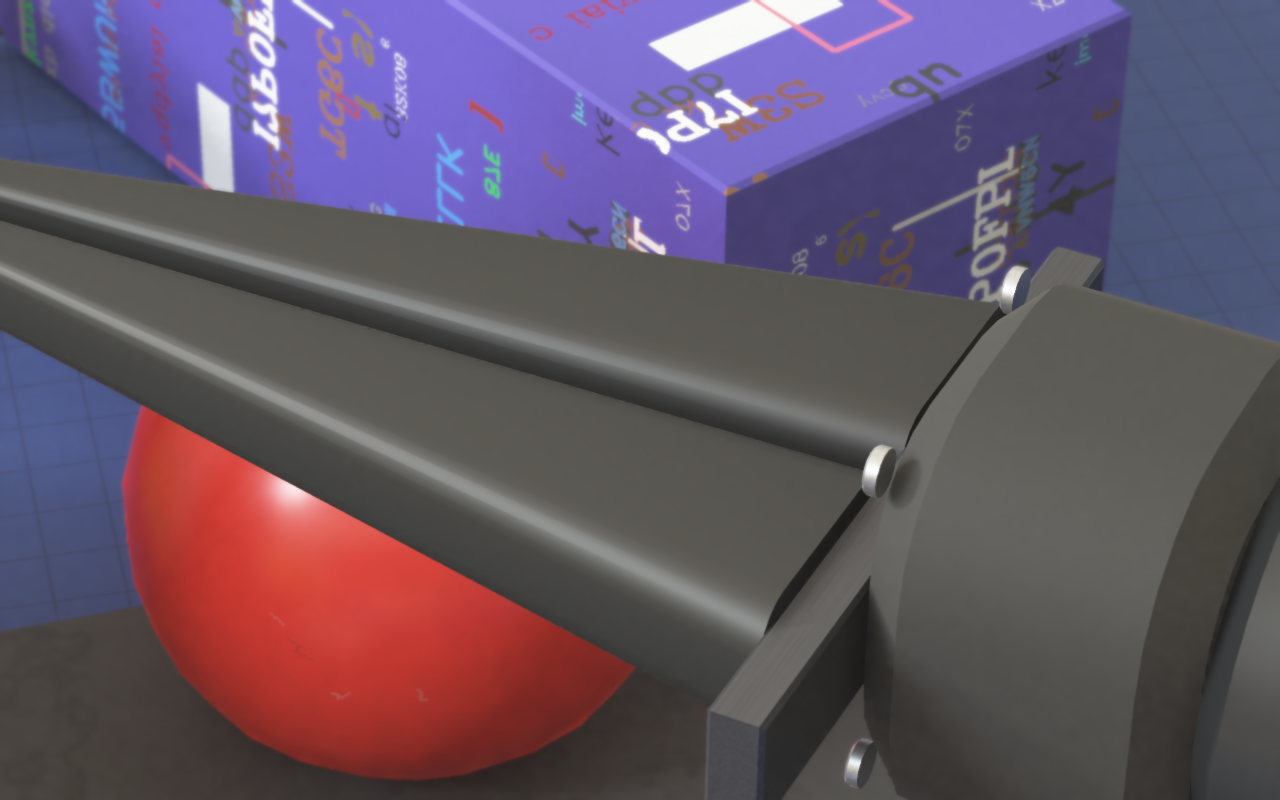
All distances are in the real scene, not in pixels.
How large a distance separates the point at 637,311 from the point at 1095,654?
0.073 meters

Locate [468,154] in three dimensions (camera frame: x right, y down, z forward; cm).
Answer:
(-2.6, -3.7, 61.2)

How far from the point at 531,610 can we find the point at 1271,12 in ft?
1.219

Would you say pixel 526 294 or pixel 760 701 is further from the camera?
pixel 526 294

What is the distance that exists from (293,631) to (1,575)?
0.094 meters

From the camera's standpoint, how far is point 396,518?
0.413 meters

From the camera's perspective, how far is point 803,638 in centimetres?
38.6

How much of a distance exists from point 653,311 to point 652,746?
0.162m

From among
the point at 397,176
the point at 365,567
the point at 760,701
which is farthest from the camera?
the point at 397,176

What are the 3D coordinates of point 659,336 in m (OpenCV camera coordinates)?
(0.002, -0.007, 0.424)

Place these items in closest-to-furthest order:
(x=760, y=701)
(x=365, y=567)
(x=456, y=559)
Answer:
(x=760, y=701) < (x=456, y=559) < (x=365, y=567)

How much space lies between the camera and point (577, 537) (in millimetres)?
398

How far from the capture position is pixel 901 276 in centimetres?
59.5

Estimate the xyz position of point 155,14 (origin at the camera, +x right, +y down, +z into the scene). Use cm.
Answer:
(-8.0, -6.4, 67.5)

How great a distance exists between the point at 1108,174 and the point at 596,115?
85 millimetres

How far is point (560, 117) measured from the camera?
1.926 ft

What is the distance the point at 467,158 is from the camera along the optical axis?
612mm

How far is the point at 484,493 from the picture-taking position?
0.404 m

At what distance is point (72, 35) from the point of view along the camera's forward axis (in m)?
0.703

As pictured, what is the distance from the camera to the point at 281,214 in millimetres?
444

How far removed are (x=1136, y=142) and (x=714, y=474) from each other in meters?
0.320

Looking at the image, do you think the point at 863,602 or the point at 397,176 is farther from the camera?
the point at 397,176
